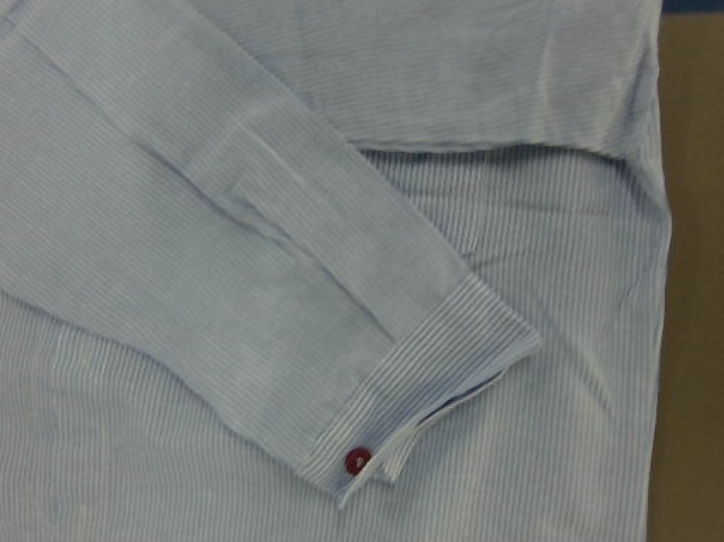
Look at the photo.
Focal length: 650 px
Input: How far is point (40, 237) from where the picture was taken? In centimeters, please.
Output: 32 cm
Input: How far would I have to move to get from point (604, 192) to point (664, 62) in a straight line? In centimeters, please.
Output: 6 cm
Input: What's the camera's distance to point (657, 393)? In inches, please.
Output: 11 in
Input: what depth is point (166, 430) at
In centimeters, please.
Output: 31 cm
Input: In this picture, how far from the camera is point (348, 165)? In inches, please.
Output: 11 in
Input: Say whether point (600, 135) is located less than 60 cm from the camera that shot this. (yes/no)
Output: yes
